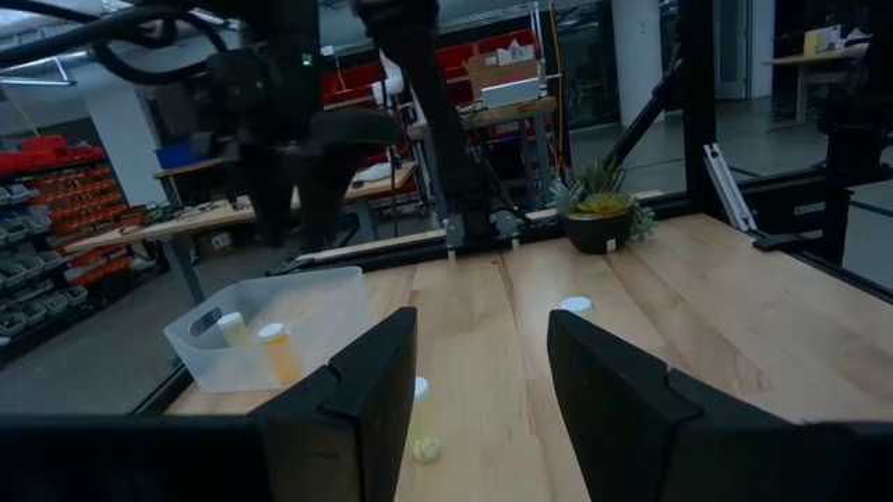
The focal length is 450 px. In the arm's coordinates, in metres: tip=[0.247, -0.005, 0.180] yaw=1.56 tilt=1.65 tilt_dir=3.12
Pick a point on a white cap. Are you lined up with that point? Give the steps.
White cap: pixel (271, 332)
Going straight down, the gripper lands: below the picture
Offset right in the picture ≈ -0.221 m
Offset up in the picture ≈ 0.326 m
Picture right, in the arm's axes = (cos(yaw), sin(yaw)) = (cos(1.56), sin(1.56)) = (0.011, 1.000)
Picture up, in the arm's axes = (-sin(yaw), cos(yaw)) = (-1.000, 0.011)
Move = offset right × picture right + offset up × picture up = -0.221 × (0.011, 1.000) + 0.326 × (-1.000, 0.011) = (-0.328, -0.217) m
New position = tip + move = (0.247, -0.005) + (-0.328, -0.217) = (-0.081, -0.222) m
Length of the move = √((-0.328)² + (-0.217)²) = 0.393 m
Lined up (within 0.02 m)? 0.393 ≥ 0.02, so no
